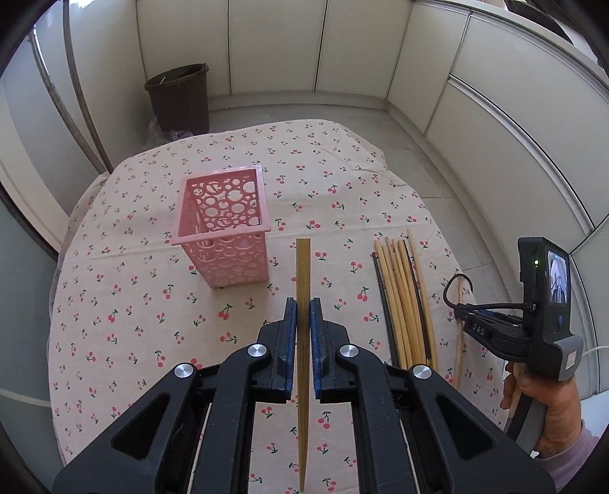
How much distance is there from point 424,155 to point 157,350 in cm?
113.6

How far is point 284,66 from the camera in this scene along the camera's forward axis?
824 millimetres

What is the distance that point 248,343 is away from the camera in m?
0.22

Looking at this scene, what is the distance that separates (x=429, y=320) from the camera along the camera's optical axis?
238 millimetres

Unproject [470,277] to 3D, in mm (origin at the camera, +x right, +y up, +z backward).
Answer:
(511, -90, -588)

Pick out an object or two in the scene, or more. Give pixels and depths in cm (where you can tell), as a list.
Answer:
- cherry-print tablecloth (133,304): 21.8 cm
- wooden chopstick (303,266): 12.2 cm
- pink perforated holder (223,228)
- dark bin (179,99): 61.8 cm

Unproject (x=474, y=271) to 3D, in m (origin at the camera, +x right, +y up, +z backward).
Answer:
(0.537, -0.074, -0.600)

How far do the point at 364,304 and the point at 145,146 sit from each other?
0.93 meters

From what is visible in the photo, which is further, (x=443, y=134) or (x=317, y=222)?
(x=443, y=134)

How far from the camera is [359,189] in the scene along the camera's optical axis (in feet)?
1.10

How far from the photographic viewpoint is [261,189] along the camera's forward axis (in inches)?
7.46

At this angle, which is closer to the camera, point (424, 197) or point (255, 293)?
point (255, 293)

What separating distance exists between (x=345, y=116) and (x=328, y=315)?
1.07m

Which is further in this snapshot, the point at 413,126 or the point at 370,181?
the point at 413,126

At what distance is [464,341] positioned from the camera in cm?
22.8

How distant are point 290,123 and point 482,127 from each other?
64.3cm

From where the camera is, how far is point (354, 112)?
3.443 ft

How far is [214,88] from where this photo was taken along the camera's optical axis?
2.760 ft
